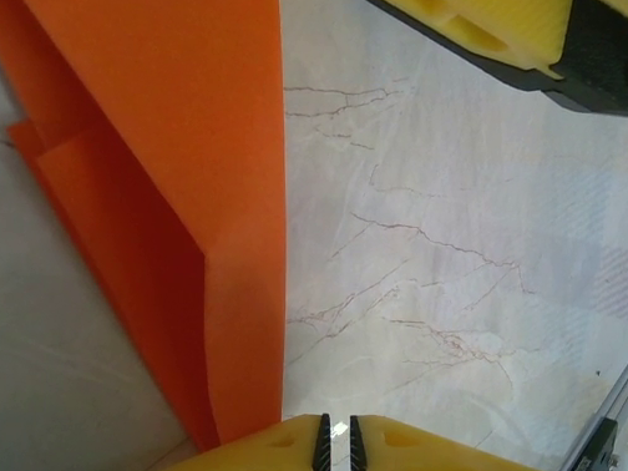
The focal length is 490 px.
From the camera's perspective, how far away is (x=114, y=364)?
7.0 cm

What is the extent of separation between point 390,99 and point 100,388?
7.9 cm

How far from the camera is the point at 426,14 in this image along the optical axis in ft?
0.265

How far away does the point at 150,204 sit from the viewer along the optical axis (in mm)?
68

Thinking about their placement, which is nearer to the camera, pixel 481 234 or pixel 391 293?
pixel 391 293

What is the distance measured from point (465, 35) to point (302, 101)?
3.0 centimetres

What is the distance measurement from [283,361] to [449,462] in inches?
1.42

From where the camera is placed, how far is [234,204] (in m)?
0.078

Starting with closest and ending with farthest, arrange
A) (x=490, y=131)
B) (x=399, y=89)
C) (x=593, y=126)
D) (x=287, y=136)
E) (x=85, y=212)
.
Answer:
(x=85, y=212) < (x=287, y=136) < (x=399, y=89) < (x=490, y=131) < (x=593, y=126)

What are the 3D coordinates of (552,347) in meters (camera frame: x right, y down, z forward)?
(0.120, 0.056, 0.238)

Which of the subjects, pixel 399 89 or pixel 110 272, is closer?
pixel 110 272

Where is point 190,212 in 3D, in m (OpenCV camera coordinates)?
(-0.018, -0.003, 0.072)

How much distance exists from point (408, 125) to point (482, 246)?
0.060 metres

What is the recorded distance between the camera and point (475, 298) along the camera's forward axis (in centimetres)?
15.7

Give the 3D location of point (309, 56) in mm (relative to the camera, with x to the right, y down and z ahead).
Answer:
(-1, -32, 88)

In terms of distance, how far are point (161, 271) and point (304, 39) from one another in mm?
47

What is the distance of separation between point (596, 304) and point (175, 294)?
297 millimetres

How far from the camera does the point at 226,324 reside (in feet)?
0.264

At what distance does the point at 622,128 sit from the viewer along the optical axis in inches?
10.38

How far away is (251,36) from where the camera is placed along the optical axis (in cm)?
7.5

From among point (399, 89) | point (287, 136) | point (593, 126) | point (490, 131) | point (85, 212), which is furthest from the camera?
point (593, 126)

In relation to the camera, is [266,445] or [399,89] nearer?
[266,445]

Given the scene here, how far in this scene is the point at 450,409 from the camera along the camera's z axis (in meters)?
0.158
